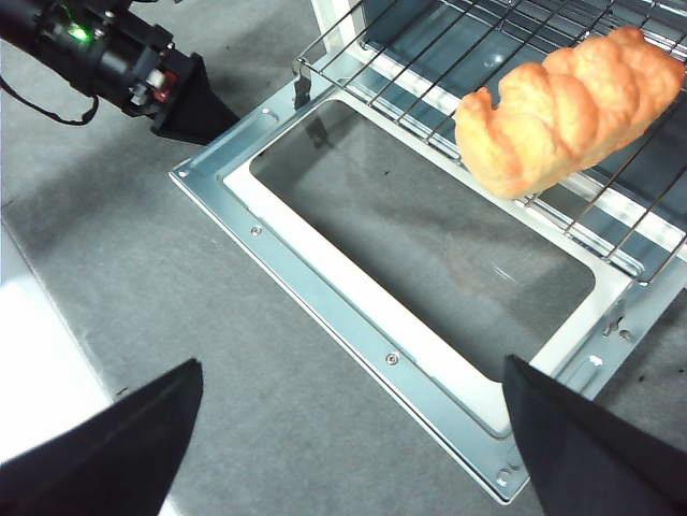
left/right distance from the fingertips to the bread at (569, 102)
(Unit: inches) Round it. 4 inches to the right
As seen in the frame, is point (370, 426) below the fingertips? yes
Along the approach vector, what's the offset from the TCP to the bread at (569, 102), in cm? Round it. 12 centimetres
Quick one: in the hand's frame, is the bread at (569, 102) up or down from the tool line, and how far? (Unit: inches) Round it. 2 inches up
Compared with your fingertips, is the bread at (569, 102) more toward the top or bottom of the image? top
